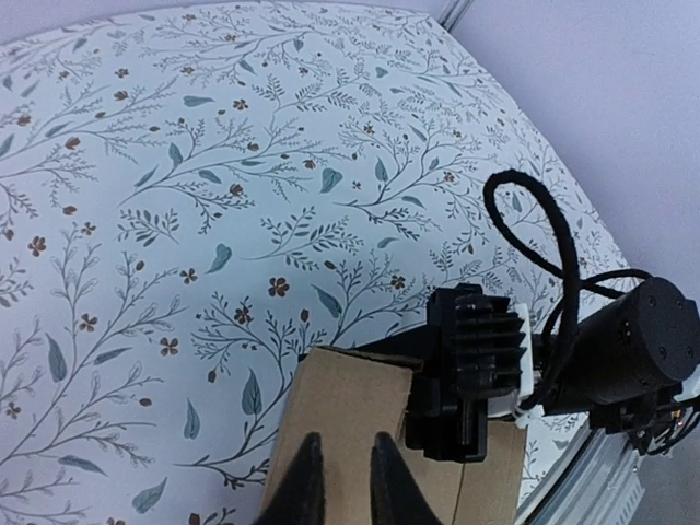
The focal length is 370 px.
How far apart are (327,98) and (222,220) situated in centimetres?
20.4

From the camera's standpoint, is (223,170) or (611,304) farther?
(223,170)

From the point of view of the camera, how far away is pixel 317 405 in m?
0.15

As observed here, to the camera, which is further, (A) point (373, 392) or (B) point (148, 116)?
(B) point (148, 116)

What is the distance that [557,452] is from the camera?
0.978 ft

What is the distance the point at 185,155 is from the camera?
301 millimetres

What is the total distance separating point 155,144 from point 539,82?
0.65m

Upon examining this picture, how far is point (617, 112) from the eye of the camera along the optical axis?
48.6cm

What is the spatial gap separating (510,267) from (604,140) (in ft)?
1.23

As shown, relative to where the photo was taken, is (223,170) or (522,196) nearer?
(223,170)

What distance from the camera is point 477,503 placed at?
0.738ft

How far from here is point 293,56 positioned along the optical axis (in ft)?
1.38

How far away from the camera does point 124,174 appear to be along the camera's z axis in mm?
272

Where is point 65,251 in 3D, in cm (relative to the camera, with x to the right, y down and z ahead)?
(-21.3, -0.5, 22.7)

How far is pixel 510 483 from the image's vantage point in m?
0.23

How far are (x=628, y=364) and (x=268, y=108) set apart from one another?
37.3cm

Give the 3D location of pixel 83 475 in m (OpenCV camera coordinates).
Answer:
(-0.168, 0.140, 0.169)

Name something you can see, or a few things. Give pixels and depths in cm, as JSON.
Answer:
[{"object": "cardboard", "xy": [350, 405], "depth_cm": 15.5}]
